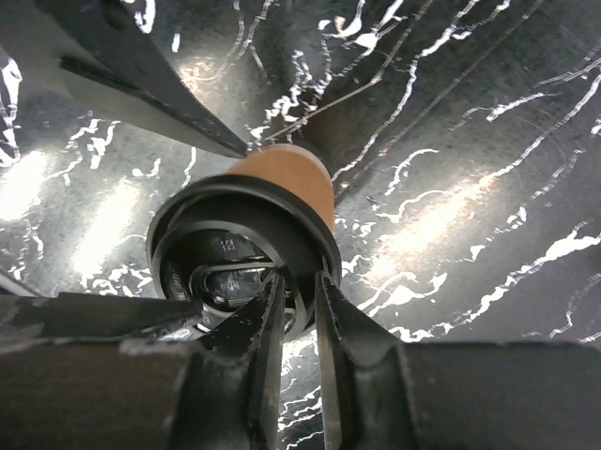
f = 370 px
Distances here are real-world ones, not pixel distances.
The estimated distance from the spot at pixel [299, 31] to the spot at pixel [454, 322] is 0.226 m.
The distance between the camera and the spot at pixel [241, 247] comes out to 0.144 m.
Between the spot at pixel [299, 31] and the spot at pixel [454, 322], the object deeper in the scene is the spot at pixel [454, 322].
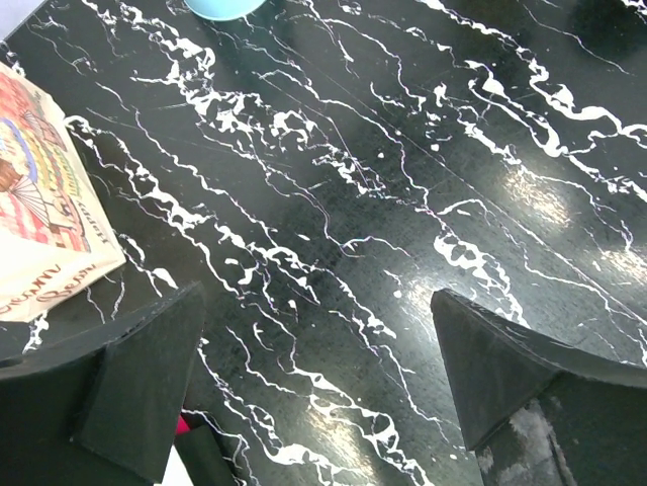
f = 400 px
The estimated distance from the spot at pixel [509, 264] to the spot at pixel [228, 370] is 0.254 m.
The distance between the camera and the spot at pixel [477, 324] comes out to 0.109 m.
